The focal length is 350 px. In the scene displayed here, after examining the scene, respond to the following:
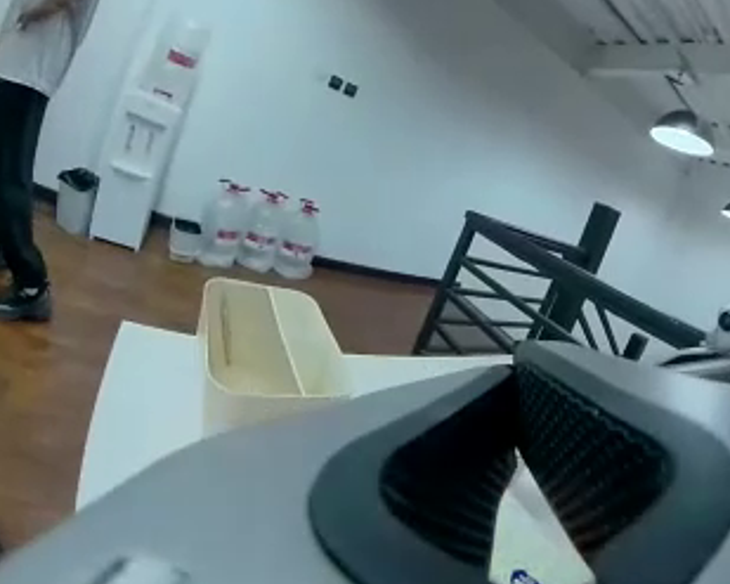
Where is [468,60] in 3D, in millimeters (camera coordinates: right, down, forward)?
(683, -1701, 2196)

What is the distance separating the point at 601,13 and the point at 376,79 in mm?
2081

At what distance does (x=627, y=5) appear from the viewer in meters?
1.665

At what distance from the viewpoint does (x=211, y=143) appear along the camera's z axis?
6.829 feet

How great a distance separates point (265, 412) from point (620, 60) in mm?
3565

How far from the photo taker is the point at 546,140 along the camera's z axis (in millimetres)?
2651

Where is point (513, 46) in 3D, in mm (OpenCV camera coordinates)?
(1086, -1939, 2205)

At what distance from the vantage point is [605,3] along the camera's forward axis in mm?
1763

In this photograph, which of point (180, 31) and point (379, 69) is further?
point (379, 69)

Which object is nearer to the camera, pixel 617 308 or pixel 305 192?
pixel 617 308

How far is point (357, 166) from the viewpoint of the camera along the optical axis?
2.373 meters

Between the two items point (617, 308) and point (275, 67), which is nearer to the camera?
point (617, 308)

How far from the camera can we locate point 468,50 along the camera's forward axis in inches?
85.08

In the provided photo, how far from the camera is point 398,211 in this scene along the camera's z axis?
2595mm

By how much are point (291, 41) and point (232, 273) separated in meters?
1.412

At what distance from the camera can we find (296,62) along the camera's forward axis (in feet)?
6.473

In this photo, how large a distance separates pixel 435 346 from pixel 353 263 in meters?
1.073

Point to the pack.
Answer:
(528,559)
